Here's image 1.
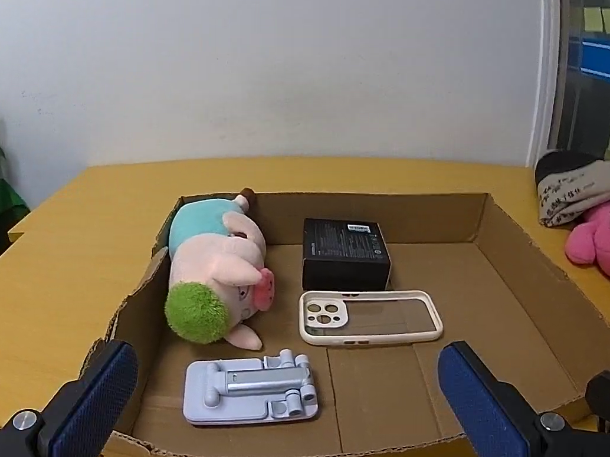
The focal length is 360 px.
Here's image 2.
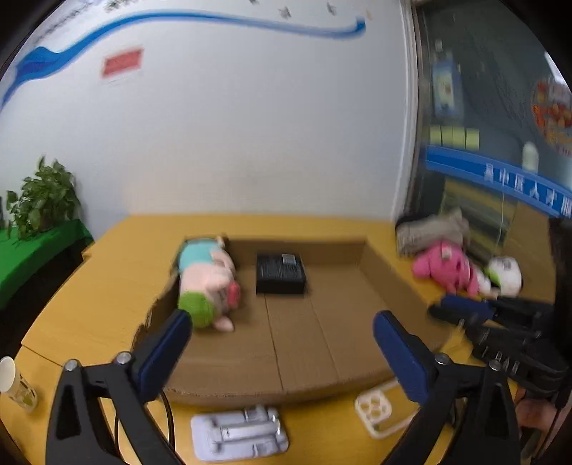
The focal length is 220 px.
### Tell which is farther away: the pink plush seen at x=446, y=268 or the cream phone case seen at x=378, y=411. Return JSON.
{"result": "pink plush"}

